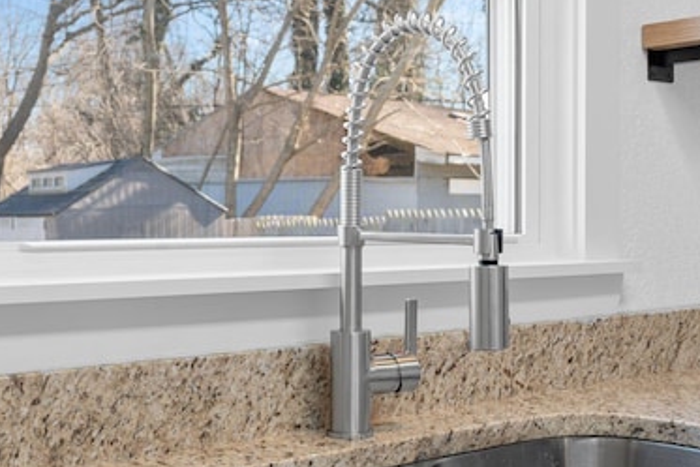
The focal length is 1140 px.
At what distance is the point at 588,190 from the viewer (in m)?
1.79

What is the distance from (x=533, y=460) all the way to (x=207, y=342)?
0.47 metres

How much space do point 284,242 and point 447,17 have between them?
49cm

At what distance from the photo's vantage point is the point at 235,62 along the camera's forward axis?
149cm

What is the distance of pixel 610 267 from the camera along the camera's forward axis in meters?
1.78

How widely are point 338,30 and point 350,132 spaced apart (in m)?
0.29

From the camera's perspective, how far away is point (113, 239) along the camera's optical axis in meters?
1.37

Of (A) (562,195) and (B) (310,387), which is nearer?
(B) (310,387)

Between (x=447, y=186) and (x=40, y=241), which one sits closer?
(x=40, y=241)

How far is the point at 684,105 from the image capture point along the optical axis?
1.99m

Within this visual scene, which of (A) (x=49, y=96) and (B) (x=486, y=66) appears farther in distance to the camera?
(B) (x=486, y=66)

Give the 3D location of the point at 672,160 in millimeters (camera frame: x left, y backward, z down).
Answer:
(-562, -1966, -127)

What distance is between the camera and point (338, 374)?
1.35 metres

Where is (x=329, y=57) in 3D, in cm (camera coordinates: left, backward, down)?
(3, -158, -24)

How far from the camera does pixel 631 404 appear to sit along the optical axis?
5.20 ft

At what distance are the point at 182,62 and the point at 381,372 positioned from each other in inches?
18.1

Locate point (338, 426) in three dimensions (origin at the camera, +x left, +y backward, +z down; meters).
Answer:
(0.01, -1.34, 0.23)

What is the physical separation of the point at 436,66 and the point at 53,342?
0.77 meters

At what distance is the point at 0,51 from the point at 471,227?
2.52 ft

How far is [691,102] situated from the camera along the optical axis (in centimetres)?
200

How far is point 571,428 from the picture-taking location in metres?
1.51
